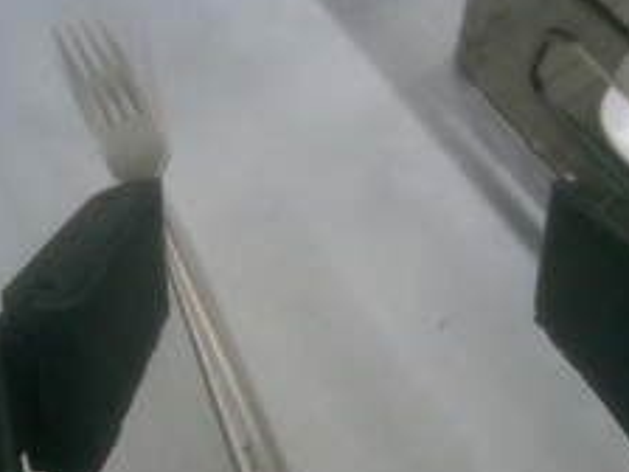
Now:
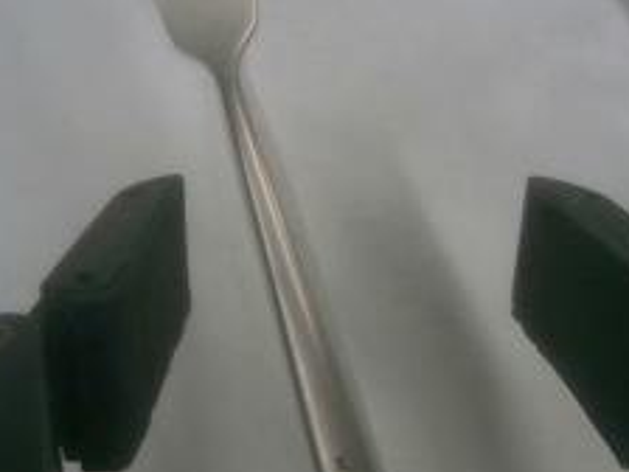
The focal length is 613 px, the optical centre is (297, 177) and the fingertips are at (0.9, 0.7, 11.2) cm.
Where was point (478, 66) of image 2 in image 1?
[321, 162]
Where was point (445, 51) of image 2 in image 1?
[298, 156]
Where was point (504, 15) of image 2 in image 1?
[333, 126]
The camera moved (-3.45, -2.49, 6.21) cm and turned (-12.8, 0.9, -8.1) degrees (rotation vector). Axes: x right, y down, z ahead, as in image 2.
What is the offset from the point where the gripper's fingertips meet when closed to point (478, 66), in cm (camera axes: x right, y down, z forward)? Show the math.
In image 1: (321, 162)
Lens distortion: small
With the camera's turn undone = (321, 162) rotated by (12.8, -0.9, 8.1) degrees = (324, 25)
Disparity in x = 324 − 478 = -154 px
Pixels from centre = 324 − 297 = 27 px
Depth = (focal length × move right − pixels from centre × move ahead) / disparity = (613 × (-3.45) − 27 × 6.21) / (-154) = (-2114.85 − 167.67) / (-154) = -2282.52 / (-154) = 14.8 cm
Right of the camera = (x − centre x) × depth / focal length = (478 − 297) × 14.8 / 613 = 4.4 cm
Down from the camera = (y − centre y) × depth / focal length = (66 − 177) × 14.8 / 613 = -2.7 cm
From the fingertips = (right, down, depth) − fingertips = (4.4, -2.7, 14.8) − (0.9, 0.7, 11.2) = (3.5, -3.4, 3.6) cm
Between the fingers? no
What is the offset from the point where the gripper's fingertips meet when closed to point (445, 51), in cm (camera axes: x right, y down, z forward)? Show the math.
In image 1: (298, 156)
Lens distortion: small
With the camera's turn undone = (298, 156) rotated by (12.8, -0.9, 8.1) degrees = (301, 16)
Disparity in x = 301 − 445 = -144 px
Pixels from centre = 301 − 297 = 4 px
Depth = (focal length × move right − pixels from centre × move ahead) / disparity = (613 × (-3.45) − 4 × 6.21) / (-144) = (-2114.85 − 24.84) / (-144) = -2139.69 / (-144) = 14.9 cm
Right of the camera = (x − centre x) × depth / focal length = (445 − 297) × 14.9 / 613 = 3.6 cm
Down from the camera = (y − centre y) × depth / focal length = (51 − 177) × 14.9 / 613 = -3.1 cm
From the fingertips = (right, down, depth) − fingertips = (3.6, -3.1, 14.9) − (0.9, 0.7, 11.2) = (2.7, -3.8, 3.7) cm
Between the fingers? no
